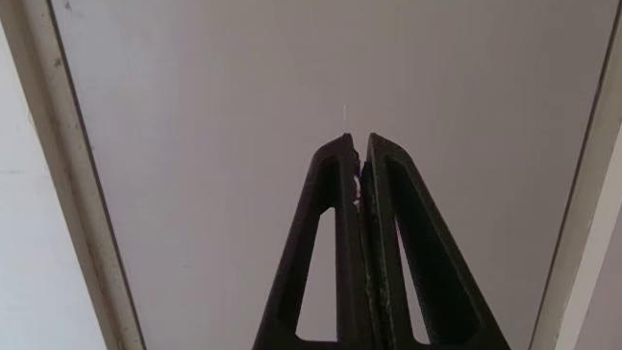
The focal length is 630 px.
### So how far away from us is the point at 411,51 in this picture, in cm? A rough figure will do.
about 58 cm

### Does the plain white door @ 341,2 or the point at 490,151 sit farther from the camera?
the point at 490,151

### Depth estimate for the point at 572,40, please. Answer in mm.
about 579 mm

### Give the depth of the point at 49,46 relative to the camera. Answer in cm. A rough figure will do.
about 58 cm

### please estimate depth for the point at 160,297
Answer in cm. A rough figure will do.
about 76 cm

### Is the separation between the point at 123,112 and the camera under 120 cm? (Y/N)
Y

